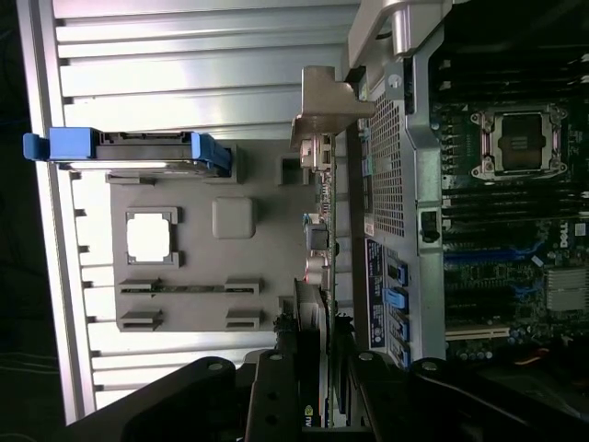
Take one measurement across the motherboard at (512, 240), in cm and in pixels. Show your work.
Actual span ≈ 31.0 cm
Edge pixels: (509, 52), (514, 348)
Span in the image = √((514 − 509)² + (348 − 52)²) = 296 px
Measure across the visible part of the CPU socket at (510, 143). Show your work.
Actual span ≈ 8.6 cm
Edge pixels: (480, 145), (561, 141)
Span in the image = √((561 − 480)² + (145 − 141)²) = 81 px
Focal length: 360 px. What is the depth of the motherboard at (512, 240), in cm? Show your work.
Distance = focal length × actual span / span in the image = 360 × 31.0 / 296 = 37.7 cm
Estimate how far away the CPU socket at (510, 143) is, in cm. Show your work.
Distance = focal length × actual span / span in the image = 360 × 8.6 / 81 = 38.2 cm
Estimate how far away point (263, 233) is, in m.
0.391
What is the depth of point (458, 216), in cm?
37.7
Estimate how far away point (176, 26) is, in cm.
37.7
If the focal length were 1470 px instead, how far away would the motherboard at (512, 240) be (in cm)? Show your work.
Distance = focal length × actual span / span in the image = 1470 × 31.0 / 296 = 154.0 cm
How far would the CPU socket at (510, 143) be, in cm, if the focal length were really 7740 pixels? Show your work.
Distance = focal length × actual span / span in the image = 7740 × 8.6 / 81 = 821.8 cm
